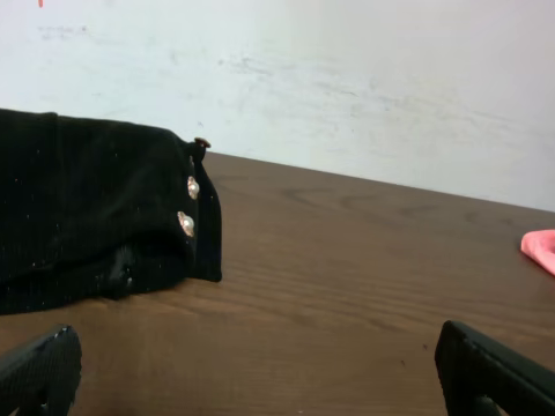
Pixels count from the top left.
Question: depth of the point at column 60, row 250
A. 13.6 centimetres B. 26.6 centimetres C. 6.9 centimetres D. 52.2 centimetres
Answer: B.

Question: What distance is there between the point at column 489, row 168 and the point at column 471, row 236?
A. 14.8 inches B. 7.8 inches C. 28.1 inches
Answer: B.

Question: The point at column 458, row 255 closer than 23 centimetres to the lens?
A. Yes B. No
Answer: B.

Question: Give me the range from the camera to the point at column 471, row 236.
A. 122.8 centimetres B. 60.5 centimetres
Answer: B.

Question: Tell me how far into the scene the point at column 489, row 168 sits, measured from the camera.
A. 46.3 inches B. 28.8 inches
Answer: B.

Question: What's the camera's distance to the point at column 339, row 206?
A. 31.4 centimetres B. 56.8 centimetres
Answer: B.

